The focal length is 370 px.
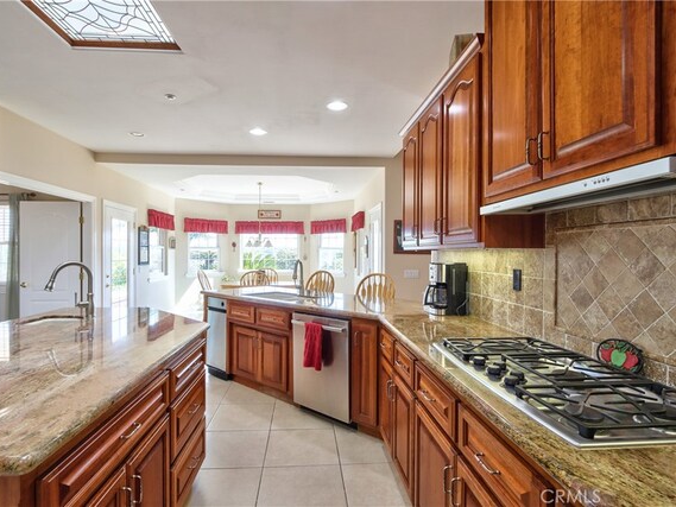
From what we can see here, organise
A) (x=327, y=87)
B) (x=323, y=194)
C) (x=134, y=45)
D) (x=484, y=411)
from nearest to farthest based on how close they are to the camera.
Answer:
(x=484, y=411) < (x=134, y=45) < (x=327, y=87) < (x=323, y=194)

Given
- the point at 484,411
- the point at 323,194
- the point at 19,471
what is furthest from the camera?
the point at 323,194

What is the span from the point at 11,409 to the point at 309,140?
12.5 feet

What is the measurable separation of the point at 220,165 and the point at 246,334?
2.56 m

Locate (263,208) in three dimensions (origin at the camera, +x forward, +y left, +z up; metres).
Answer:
(8.94, 1.82, 1.09)

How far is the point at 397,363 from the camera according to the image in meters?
2.04

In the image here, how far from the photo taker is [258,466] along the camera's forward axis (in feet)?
7.43

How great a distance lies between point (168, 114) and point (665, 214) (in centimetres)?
371

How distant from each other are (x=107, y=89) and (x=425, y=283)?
4.20 meters

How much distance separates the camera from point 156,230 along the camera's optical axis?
705 cm

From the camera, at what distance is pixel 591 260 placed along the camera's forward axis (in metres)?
1.44

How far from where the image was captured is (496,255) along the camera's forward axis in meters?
2.13

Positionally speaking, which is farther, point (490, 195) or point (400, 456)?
point (400, 456)

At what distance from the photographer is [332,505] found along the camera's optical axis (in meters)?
1.92

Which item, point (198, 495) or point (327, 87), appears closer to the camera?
point (198, 495)

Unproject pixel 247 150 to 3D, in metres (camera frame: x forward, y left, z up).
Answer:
(4.71, 1.16, 1.32)

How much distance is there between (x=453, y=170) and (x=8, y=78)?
131 inches

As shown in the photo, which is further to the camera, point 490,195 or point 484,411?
point 490,195

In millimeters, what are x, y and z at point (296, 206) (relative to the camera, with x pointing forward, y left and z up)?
(8911, 1009, 1147)

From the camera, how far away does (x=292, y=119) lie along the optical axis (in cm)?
362

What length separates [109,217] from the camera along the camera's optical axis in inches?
202

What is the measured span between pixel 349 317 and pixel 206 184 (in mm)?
5875

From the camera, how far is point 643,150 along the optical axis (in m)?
0.85
